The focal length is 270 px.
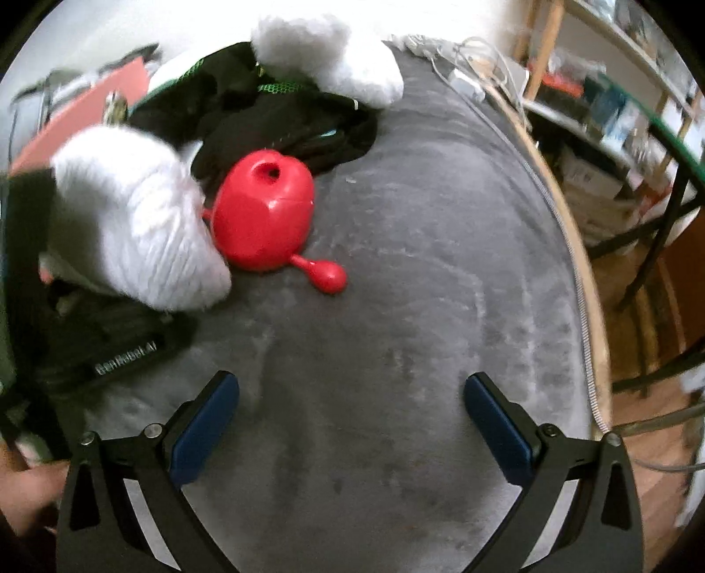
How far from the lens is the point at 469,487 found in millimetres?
93

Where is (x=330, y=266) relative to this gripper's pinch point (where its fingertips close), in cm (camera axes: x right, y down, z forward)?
(-1.0, -4.9, 0.3)

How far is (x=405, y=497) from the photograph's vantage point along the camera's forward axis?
93 millimetres

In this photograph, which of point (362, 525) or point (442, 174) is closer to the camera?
point (362, 525)

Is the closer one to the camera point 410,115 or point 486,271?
point 486,271

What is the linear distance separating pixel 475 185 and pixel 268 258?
151 millimetres

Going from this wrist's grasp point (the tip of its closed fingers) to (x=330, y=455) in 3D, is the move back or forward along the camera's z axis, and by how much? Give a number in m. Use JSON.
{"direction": "back", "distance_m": 0.026}

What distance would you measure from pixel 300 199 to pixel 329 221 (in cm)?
3.5

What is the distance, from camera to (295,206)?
0.404ft

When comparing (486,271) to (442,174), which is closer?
(486,271)

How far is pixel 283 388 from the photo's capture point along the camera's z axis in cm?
11.7

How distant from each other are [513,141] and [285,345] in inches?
11.49

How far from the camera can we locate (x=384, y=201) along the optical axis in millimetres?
163

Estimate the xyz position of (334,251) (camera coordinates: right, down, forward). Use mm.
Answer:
(-8, -22, 147)

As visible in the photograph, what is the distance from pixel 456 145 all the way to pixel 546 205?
0.095 meters

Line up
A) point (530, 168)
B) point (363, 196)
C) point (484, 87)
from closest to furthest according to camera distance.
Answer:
point (363, 196)
point (530, 168)
point (484, 87)

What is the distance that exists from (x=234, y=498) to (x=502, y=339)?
0.508ft

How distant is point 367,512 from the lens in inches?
3.57

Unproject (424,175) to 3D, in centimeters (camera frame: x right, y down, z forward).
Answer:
(5.4, -8.2, 17.4)

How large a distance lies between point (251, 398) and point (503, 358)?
0.411 feet

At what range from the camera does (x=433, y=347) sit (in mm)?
124

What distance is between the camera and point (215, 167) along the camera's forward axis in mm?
143

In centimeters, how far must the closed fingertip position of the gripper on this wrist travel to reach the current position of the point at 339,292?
3.8

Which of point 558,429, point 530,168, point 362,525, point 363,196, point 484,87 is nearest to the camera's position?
point 558,429

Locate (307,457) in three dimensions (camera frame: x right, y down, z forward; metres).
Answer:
(-0.018, 0.073, 0.103)

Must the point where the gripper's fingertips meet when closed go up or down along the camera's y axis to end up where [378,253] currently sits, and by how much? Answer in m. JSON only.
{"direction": "up", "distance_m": 0.057}

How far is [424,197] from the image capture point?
16.4cm
